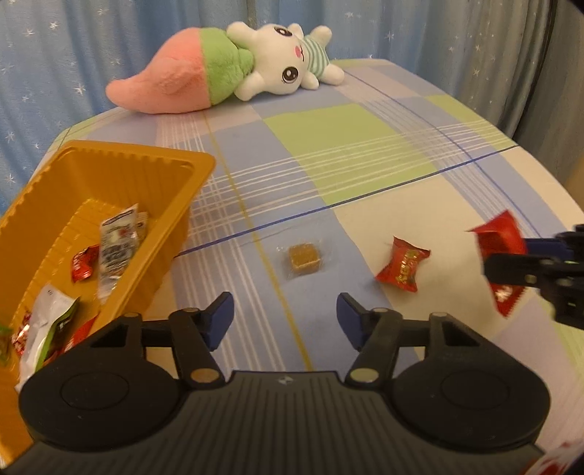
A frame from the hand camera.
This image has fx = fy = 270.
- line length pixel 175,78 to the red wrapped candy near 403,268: 32.9 cm.
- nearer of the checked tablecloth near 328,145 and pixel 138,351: Pixel 138,351.
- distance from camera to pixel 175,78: 28.4 cm.
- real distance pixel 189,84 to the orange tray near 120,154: 16.1 cm.
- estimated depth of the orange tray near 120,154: 19.9 cm.
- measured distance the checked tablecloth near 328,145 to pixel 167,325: 26.3 cm.
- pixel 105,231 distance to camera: 19.8 cm.
